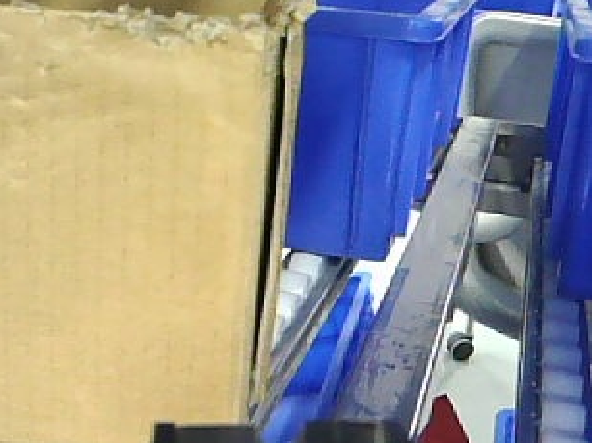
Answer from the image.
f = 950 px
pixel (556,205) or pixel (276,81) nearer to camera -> pixel (276,81)
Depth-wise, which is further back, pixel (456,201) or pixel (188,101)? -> pixel (456,201)
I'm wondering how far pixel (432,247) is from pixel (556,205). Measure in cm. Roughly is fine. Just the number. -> 9
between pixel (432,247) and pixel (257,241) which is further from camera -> pixel (432,247)
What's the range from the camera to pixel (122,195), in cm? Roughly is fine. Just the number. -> 32
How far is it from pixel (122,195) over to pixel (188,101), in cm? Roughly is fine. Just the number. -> 4
